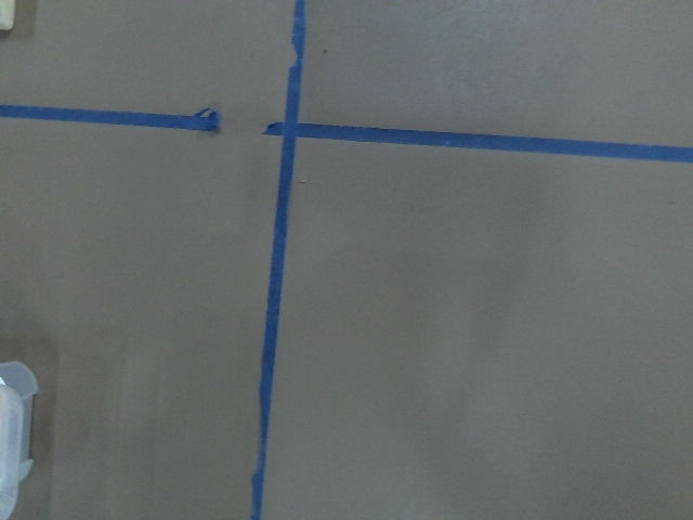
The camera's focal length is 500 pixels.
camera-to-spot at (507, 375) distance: 14 in
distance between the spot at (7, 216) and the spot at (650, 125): 19 in
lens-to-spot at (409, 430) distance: 14 in
